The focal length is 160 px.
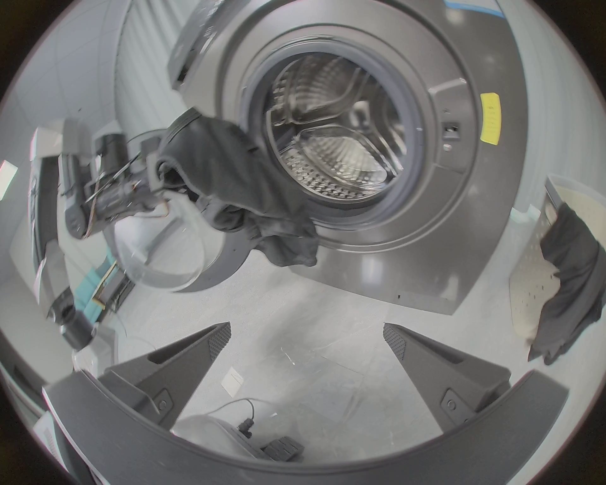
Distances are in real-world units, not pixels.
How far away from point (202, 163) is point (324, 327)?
537 mm

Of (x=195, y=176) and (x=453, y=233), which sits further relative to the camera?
(x=453, y=233)

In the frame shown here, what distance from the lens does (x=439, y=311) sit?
352 millimetres

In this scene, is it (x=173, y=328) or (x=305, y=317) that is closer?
(x=305, y=317)

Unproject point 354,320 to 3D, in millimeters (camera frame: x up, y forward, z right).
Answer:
(-252, 477, 159)

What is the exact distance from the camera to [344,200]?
14.68 inches

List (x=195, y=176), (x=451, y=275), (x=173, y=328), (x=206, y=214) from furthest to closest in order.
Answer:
(x=173, y=328)
(x=451, y=275)
(x=206, y=214)
(x=195, y=176)

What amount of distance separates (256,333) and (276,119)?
0.787 metres

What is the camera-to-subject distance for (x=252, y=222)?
0.763 feet

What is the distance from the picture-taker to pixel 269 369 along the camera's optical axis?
45.4cm

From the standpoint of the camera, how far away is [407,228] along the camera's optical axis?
251mm

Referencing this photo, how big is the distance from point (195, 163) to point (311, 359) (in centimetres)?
54.9

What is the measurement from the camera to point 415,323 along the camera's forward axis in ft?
1.283

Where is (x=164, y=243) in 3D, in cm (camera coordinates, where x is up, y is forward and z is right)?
(-0.4, 35.8, -37.6)

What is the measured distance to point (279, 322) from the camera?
0.575 meters

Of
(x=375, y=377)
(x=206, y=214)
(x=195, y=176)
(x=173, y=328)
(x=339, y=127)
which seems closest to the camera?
(x=195, y=176)

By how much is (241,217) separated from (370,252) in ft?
0.870

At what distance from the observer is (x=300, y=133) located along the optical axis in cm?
52.9

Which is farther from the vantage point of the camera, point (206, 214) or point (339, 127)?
point (339, 127)

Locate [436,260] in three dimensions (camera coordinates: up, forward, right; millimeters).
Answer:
(-36, 255, 247)

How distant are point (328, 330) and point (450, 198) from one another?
481mm

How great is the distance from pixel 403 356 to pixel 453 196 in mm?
216

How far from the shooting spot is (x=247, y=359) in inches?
19.82
